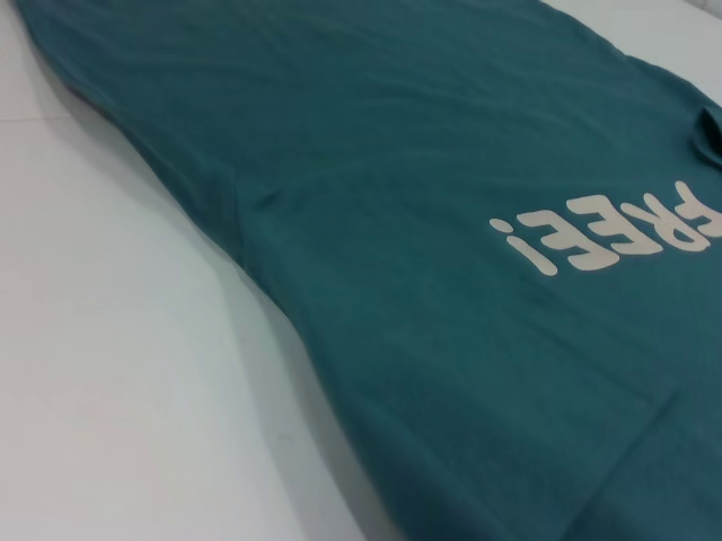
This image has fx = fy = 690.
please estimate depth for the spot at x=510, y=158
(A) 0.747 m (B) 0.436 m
B

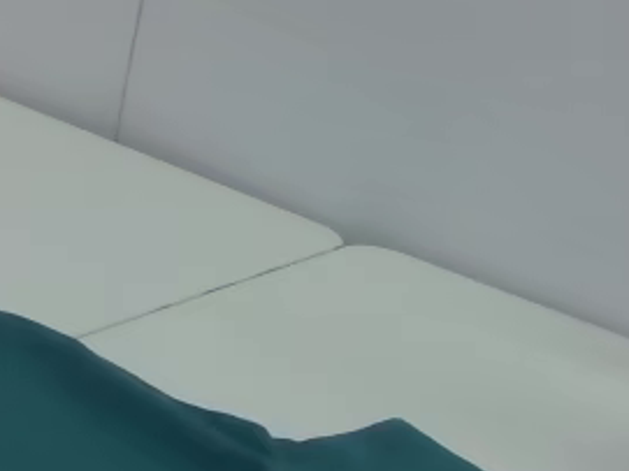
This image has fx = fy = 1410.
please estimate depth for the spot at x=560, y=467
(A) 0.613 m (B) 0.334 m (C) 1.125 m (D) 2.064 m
A

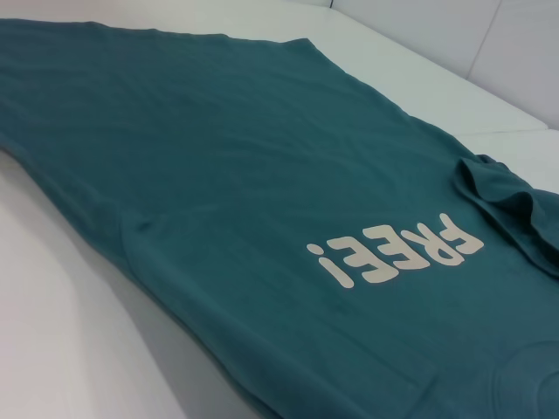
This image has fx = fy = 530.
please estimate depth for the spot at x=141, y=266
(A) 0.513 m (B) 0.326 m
B

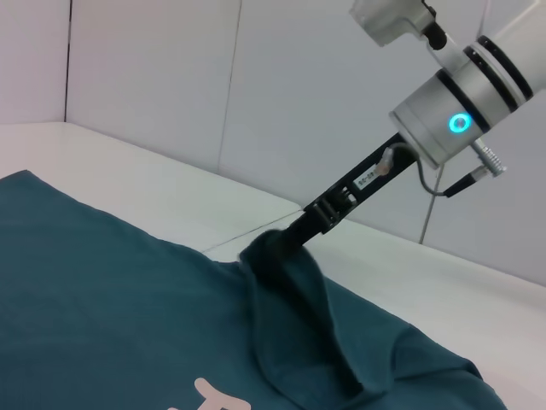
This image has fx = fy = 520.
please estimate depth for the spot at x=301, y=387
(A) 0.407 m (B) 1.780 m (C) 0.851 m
A

